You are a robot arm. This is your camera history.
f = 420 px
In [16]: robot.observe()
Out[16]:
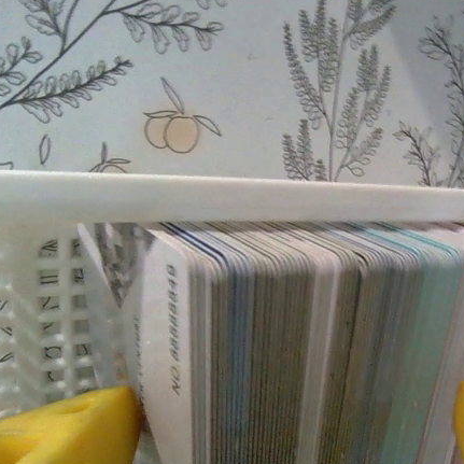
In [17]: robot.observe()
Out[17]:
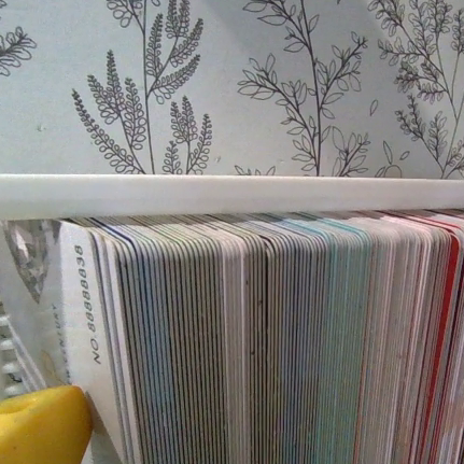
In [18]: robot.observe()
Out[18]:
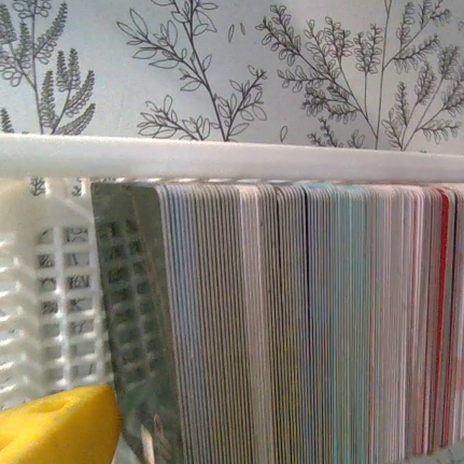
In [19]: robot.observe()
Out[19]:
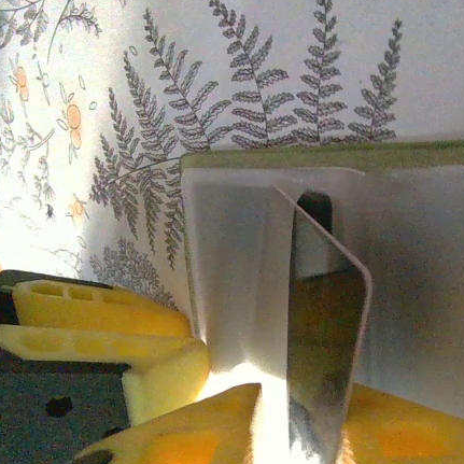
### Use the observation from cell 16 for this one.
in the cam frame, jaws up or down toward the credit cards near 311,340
up

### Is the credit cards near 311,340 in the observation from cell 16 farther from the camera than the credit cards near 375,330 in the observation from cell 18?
no

